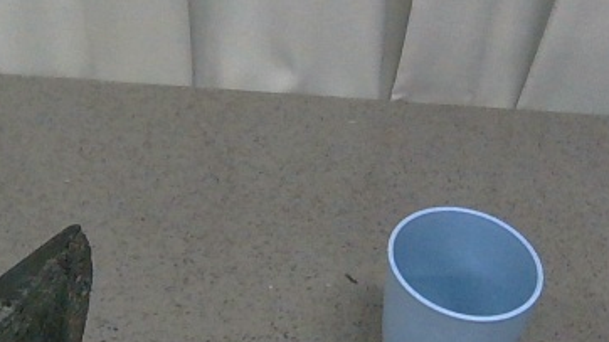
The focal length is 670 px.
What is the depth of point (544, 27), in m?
0.62
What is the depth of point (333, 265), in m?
0.48
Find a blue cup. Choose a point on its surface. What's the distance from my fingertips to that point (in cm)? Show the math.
Where the fingertips would meet: at (371, 250), depth ≈ 10.2 cm
Blue cup: at (463, 290), depth ≈ 40.0 cm
Forward = object depth - fingertip depth = 40.0 - 10.2 = 29.8 cm
Right of the fingertips ≈ 8.5 cm
Down from the fingertips ≈ 7.8 cm
Straight-line distance = √(forward² + right² + down²) = √(29.8² + 8.5² + 7.8²) = 32.0 cm
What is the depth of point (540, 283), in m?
0.33
